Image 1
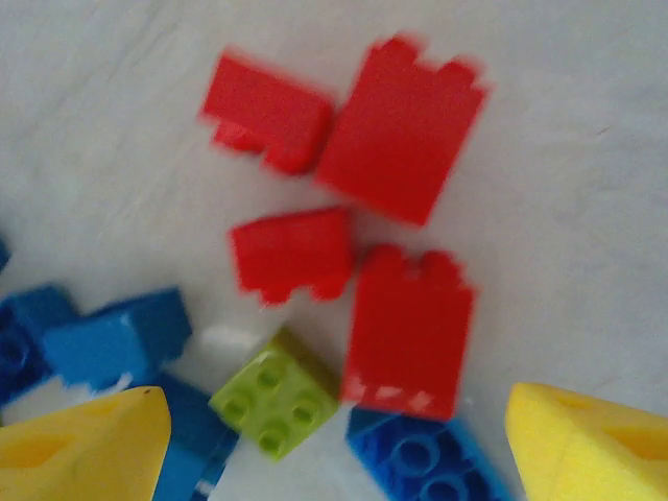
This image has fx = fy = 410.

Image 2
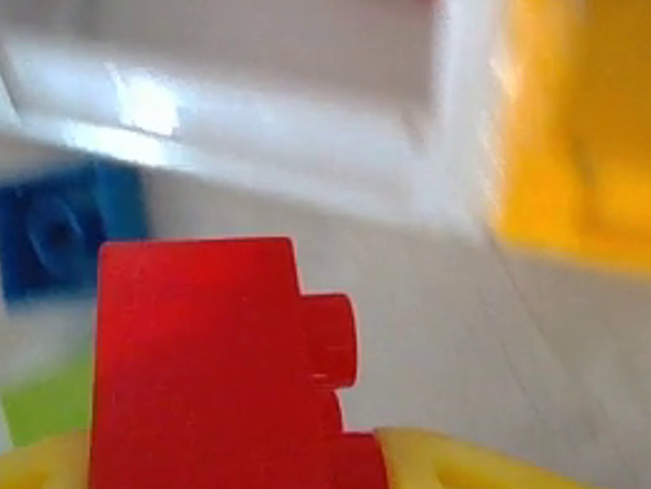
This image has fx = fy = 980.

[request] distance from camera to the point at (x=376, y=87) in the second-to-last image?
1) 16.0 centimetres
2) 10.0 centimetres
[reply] 2) 10.0 centimetres
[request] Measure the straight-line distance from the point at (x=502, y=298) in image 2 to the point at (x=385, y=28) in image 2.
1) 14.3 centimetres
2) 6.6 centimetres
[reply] 2) 6.6 centimetres
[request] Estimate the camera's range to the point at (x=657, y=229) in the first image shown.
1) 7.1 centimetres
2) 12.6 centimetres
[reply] 2) 12.6 centimetres
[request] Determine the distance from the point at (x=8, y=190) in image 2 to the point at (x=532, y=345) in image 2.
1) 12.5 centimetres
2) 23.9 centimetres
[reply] 1) 12.5 centimetres
